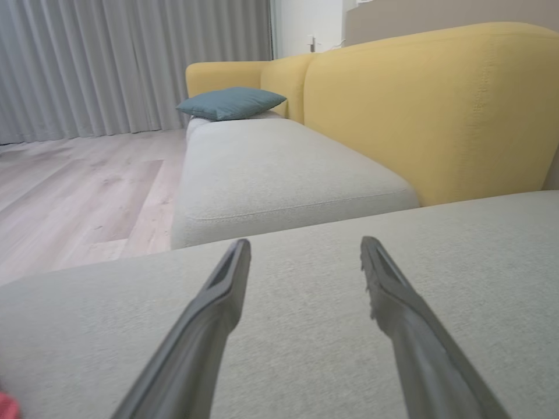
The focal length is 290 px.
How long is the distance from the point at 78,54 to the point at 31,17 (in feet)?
1.547

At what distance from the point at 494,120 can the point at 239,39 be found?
3.376m

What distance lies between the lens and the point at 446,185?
626 millimetres

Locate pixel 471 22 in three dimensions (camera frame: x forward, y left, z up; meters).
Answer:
(0.823, -0.588, 0.575)

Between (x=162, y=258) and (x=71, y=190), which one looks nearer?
(x=162, y=258)

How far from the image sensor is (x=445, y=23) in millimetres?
927

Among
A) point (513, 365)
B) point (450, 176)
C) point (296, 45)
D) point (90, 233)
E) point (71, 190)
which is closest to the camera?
point (513, 365)

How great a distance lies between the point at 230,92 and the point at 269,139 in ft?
2.916

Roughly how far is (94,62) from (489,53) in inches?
142.90

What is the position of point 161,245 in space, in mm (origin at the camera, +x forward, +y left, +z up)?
(1106, 443, -139)

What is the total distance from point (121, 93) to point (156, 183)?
207.6 centimetres

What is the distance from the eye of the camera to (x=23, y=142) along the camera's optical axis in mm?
3192

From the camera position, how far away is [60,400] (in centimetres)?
20.2

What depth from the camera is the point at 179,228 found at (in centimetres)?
58.1

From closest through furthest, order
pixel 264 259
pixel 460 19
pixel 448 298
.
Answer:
pixel 448 298
pixel 264 259
pixel 460 19

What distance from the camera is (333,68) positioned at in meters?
1.153

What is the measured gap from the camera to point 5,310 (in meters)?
0.309

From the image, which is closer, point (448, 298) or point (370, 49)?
point (448, 298)

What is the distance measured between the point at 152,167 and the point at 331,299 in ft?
6.790

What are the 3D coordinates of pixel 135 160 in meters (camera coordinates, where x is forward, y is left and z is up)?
(2.272, 1.095, 0.369)

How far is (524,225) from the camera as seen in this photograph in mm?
367

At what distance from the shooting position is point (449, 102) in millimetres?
581

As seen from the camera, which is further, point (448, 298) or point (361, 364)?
point (448, 298)
